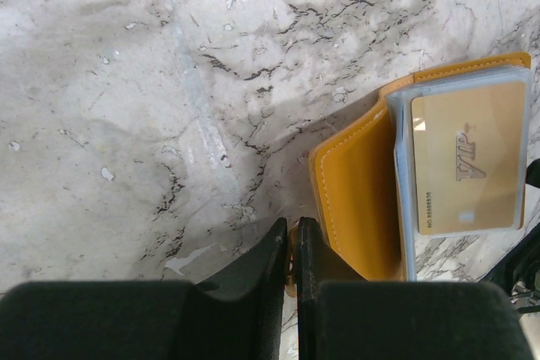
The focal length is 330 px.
<question>Is the gold credit card small enough across to fit a 10 centimeters opening? Write 1 for yes and 0 for no.</question>
<answer>1</answer>
<question>Depth of the card holder at (x=352, y=166) from the viewer? Tell me briefly.</question>
<answer>Maybe 14.3 centimeters.</answer>
